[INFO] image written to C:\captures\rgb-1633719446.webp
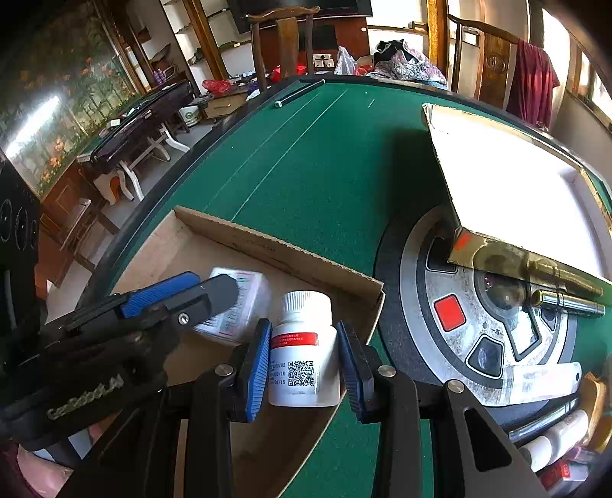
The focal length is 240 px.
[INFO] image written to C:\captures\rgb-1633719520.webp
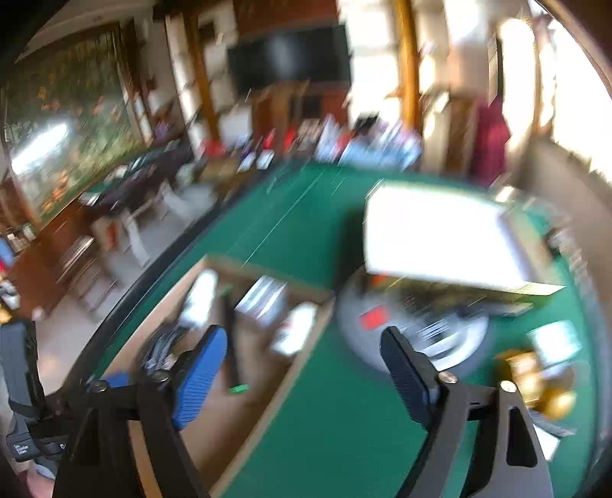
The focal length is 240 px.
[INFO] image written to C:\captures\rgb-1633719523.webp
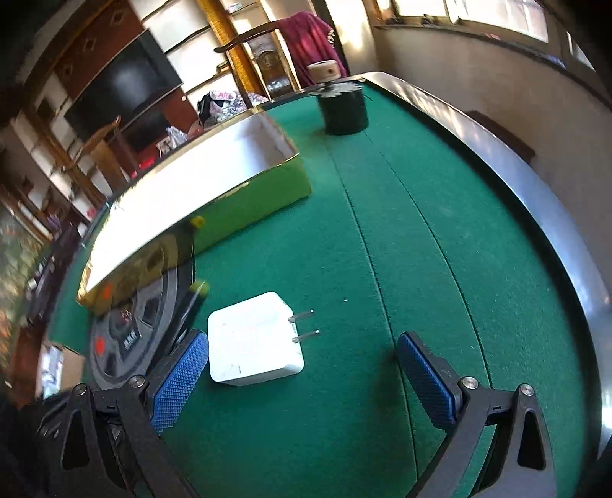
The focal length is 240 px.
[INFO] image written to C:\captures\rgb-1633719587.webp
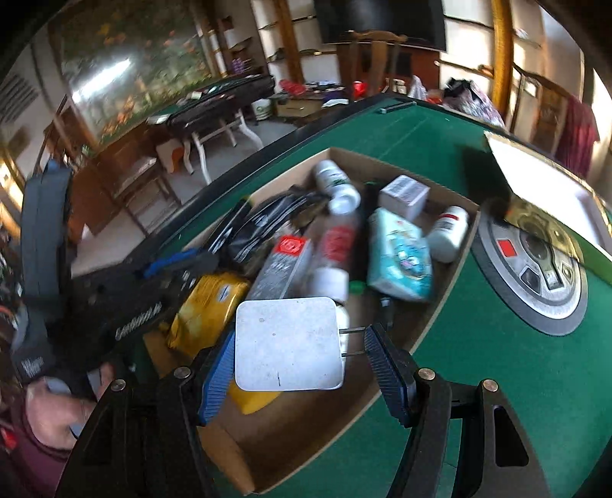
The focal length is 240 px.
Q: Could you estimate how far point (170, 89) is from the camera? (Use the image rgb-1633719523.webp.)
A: 1303 mm.
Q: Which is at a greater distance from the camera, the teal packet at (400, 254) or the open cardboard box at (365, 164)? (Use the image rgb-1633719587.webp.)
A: The open cardboard box.
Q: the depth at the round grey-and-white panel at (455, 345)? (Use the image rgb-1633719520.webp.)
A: 216 mm.
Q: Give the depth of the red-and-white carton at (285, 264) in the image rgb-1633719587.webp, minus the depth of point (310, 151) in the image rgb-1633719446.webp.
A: -81 mm.
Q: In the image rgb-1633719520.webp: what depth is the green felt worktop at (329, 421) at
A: 186 mm.
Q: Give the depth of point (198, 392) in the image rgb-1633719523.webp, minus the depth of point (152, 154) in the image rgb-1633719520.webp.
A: -1274 mm.
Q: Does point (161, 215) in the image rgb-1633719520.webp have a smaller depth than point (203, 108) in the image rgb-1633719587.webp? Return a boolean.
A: False
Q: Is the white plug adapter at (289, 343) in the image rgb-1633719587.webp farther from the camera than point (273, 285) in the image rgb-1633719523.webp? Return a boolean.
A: False
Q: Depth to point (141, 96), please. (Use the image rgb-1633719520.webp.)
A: 1925 mm.
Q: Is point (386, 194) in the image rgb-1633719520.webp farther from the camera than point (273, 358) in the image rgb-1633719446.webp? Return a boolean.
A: True
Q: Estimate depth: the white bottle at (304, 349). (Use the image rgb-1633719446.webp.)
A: 97 mm.
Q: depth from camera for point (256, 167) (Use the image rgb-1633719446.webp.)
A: 264 mm.
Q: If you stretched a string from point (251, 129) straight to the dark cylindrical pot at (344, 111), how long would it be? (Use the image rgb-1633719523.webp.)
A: 155 mm.
